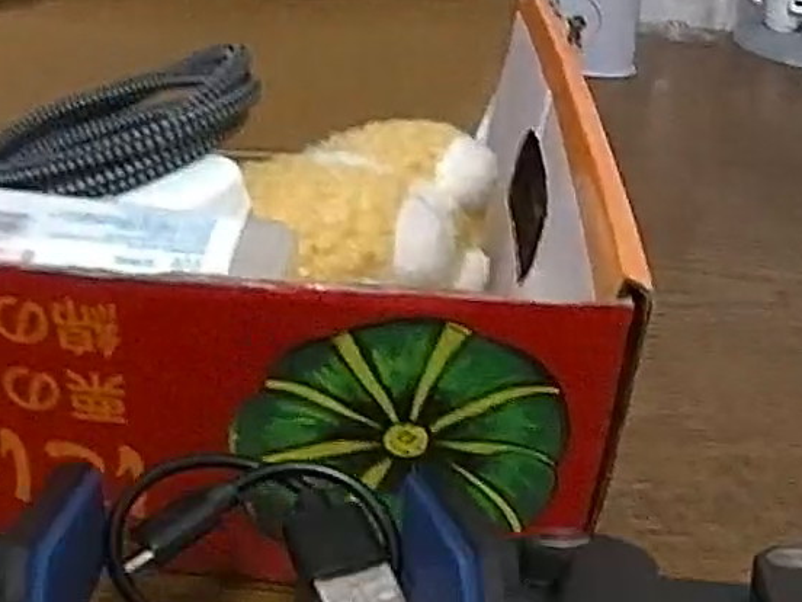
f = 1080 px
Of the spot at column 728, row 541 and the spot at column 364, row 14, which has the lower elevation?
the spot at column 728, row 541
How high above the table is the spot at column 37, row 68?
34 mm
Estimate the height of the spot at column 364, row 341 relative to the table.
63 mm
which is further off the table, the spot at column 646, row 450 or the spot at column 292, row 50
the spot at column 292, row 50
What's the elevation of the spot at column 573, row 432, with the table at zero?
46 mm
